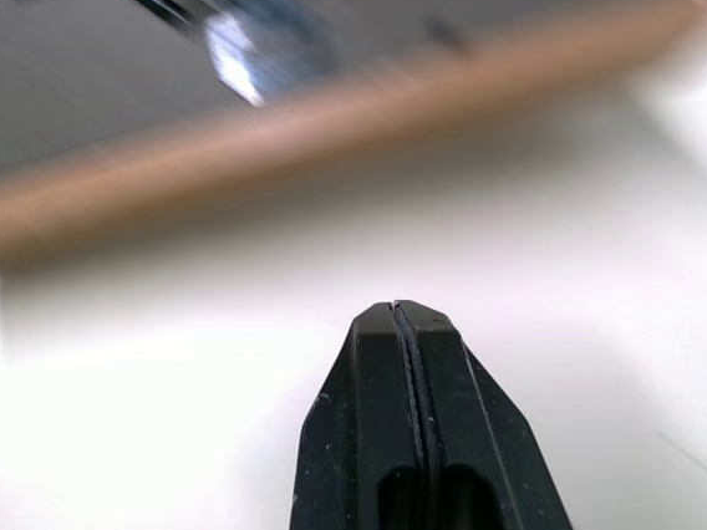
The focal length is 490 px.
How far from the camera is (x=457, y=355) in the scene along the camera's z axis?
0.071 m

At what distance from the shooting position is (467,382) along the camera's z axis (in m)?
0.067

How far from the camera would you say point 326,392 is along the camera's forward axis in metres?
0.069

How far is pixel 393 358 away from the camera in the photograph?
0.233 feet

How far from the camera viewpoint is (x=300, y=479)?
0.192 feet

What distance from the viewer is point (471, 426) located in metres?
0.062

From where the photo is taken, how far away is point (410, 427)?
0.204 ft

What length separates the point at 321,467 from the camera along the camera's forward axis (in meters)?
0.060

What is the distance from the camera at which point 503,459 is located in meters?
0.060
